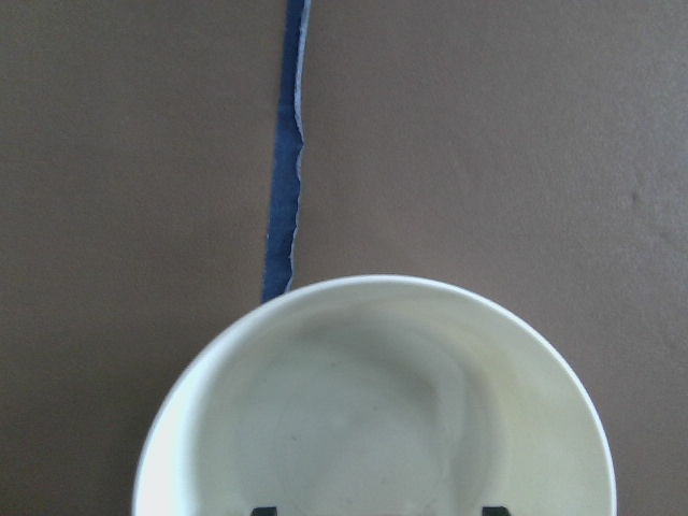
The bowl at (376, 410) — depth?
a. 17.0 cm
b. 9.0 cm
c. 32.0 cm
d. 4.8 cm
a
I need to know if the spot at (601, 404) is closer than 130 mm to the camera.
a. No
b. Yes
a
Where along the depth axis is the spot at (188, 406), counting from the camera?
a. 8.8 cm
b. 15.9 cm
b
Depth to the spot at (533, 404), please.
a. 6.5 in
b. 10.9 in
a
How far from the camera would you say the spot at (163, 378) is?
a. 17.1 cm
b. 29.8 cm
a
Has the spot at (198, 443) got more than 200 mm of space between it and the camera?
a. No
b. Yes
a
